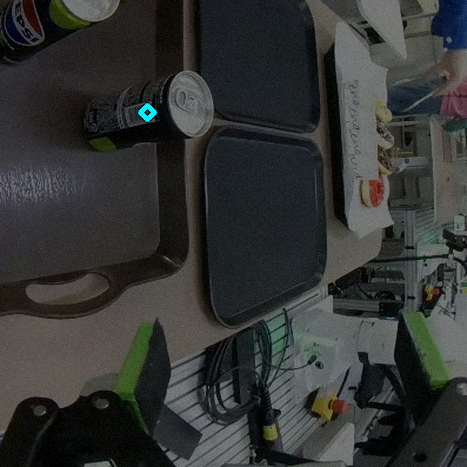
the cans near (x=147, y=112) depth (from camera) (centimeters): 30.6
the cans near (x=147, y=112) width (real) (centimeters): 4.7
